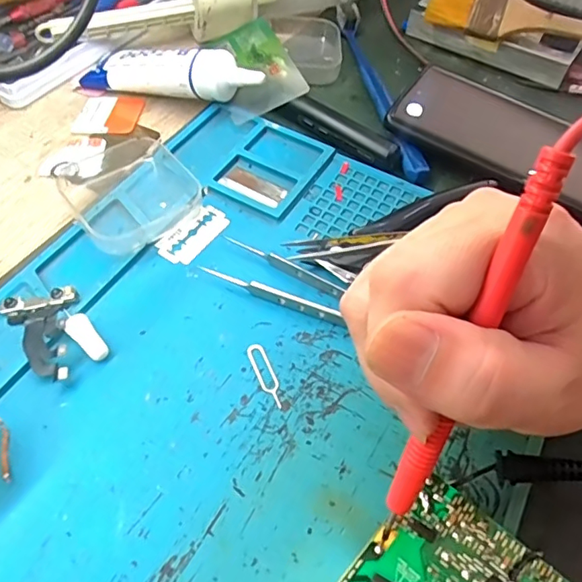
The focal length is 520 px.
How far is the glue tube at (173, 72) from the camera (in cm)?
33.5
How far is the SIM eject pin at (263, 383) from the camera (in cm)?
23.2
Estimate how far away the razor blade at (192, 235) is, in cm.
27.8
